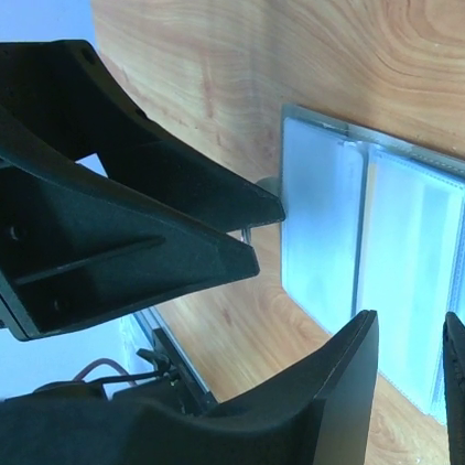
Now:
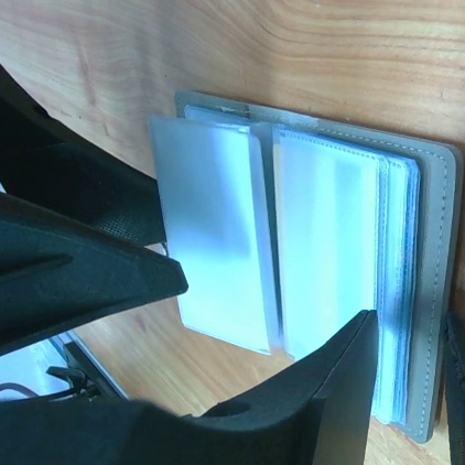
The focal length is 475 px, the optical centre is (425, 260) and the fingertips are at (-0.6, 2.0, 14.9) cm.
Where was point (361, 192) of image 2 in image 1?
[446, 215]
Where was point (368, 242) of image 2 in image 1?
[447, 260]
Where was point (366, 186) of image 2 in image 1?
[451, 211]
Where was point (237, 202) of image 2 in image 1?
[343, 206]
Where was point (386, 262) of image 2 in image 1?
[461, 278]
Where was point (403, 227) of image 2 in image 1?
out of view
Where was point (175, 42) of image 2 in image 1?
[294, 67]
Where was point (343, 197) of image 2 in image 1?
[429, 218]
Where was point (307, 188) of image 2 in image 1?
[398, 205]
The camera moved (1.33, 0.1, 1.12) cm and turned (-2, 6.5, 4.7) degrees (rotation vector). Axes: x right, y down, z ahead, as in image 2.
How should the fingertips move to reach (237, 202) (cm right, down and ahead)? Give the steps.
Same point in image 1: (343, 206)
Lens distortion: small
Without the rotation = (343, 206) rotated by (2, -6.5, -4.7) degrees = (281, 197)
Shift in x = 281 - 237 = 44 px
Pixels from centre = 281 - 425 = -144 px
Depth = (focal length * move right - pixels from centre * move ahead) / shift = (475 * 1.33 - (-144) * 1.12) / 44 = (631.75 - (-161.28)) / 44 = 793.03 / 44 = 18.0 cm
Right of the camera = (x - centre x) * depth / focal length = (237 - 425) * 18.0 / 475 = -7.1 cm
Down from the camera = (y - centre y) * depth / focal length = (202 - 260) * 18.0 / 475 = -2.2 cm
Offset = (right, down, depth) - fingertips = (-7.1, -2.2, 18.0) - (-0.6, 2.0, 14.9) = (-6.5, -4.2, 3.1) cm
Is that point where the fingertips would close? no
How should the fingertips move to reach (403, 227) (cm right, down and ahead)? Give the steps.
Same point in image 1: out of view, so can't triangulate
Depth by eye ≈ 14.6 cm
Right of the camera = (x - centre x) * depth / focal length = (403 - 425) * 14.6 / 475 = -0.7 cm
Down from the camera = (y - centre y) * depth / focal length = (227 - 260) * 14.6 / 475 = -1.0 cm
Offset = (right, down, depth) - fingertips = (-0.7, -1.0, 14.6) - (-0.6, 2.0, 14.9) = (-0.1, -3.0, -0.3) cm
Is that point where the fingertips would close? no
